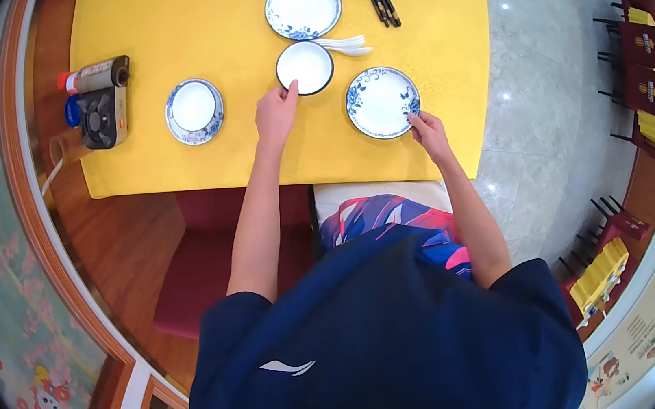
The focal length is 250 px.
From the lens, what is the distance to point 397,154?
599 mm

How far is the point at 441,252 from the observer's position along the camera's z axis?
1.232ft

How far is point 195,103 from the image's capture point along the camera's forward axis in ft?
1.516

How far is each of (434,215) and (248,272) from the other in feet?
1.285

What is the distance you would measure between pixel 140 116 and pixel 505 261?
88.1 centimetres

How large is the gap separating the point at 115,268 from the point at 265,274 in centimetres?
82.4

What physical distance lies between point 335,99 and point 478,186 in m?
1.367

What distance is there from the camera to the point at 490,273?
336 mm

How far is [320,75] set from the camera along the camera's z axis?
44.6 cm

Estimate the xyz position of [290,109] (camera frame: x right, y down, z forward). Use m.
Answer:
(-0.070, -0.177, 0.440)

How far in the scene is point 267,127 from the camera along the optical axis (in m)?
0.426

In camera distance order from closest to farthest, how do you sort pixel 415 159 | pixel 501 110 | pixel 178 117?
pixel 178 117 < pixel 415 159 < pixel 501 110

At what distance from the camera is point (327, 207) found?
611 millimetres

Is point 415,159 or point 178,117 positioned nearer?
point 178,117

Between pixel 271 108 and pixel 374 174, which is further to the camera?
pixel 374 174

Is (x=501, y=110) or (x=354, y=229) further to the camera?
(x=501, y=110)

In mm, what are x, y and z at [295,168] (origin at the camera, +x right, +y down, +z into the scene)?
(-79, -89, 604)

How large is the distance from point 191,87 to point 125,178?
0.381 m

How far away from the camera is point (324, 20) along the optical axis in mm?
431

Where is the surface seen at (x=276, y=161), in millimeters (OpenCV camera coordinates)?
(-90, -76, 434)

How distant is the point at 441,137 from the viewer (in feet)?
1.544

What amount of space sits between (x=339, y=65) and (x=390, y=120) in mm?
172

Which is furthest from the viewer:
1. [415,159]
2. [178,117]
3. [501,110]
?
[501,110]
